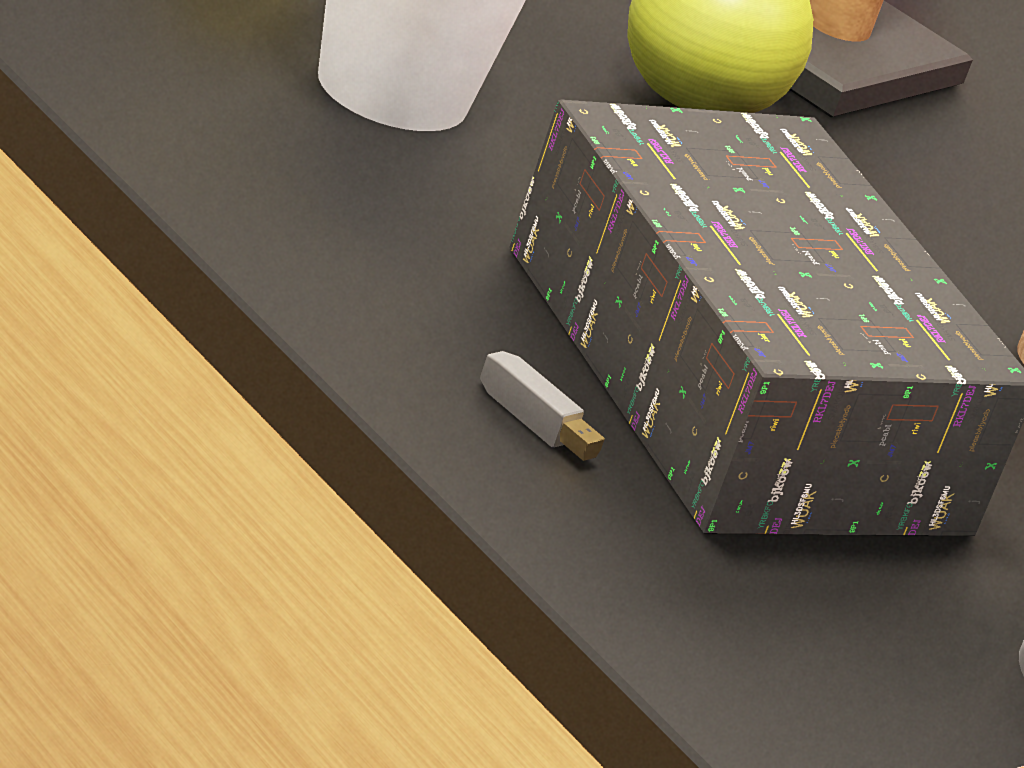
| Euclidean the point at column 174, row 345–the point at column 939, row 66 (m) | 1.25 |
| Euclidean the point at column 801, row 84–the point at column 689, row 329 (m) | 0.31 |
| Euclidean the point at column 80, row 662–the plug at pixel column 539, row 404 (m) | 1.17 |
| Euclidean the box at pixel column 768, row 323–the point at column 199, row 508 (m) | 1.37 |
